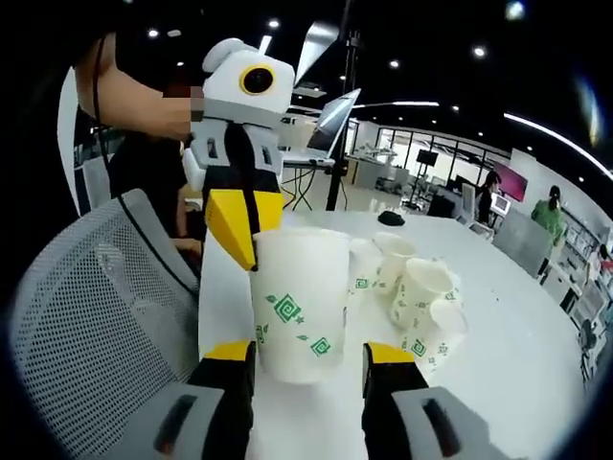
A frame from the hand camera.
> So how far away from us is the point at 174,287 in this picture?
21.3 cm
> How far is the point at 353,249 to the point at 313,313?
16.7 cm
> Estimate depth: the point at 313,313.
9.9 cm
